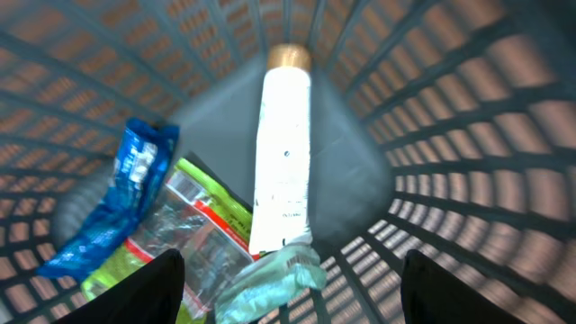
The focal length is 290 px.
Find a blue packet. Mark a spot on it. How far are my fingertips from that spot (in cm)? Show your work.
Where the fingertips would meet: at (286, 266), depth ≈ 9.5 cm
Blue packet: at (147, 148), depth ≈ 30.1 cm
Ahead = object depth - fingertip depth = 30.1 - 9.5 = 20.6 cm
Right of the fingertips ≈ -14.6 cm
Down from the fingertips ≈ -4.9 cm
Distance = √(ahead² + right² + down²) = √(20.6² + (-14.6)² + (-4.9)²) = 25.7 cm
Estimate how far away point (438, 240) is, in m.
0.214
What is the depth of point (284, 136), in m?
0.288
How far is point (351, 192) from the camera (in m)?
0.335
